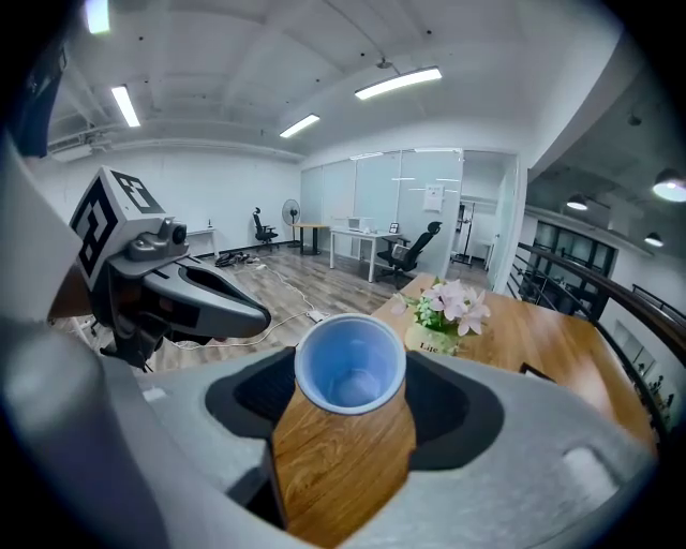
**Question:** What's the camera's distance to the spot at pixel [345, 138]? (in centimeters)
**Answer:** 336.8 cm

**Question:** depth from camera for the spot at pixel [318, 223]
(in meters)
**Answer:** 4.565 m

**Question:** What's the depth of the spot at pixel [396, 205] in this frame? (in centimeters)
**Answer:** 304.0 cm

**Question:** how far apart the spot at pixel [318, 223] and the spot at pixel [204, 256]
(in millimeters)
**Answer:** 3282 mm

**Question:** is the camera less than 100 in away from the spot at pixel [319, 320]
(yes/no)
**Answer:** yes

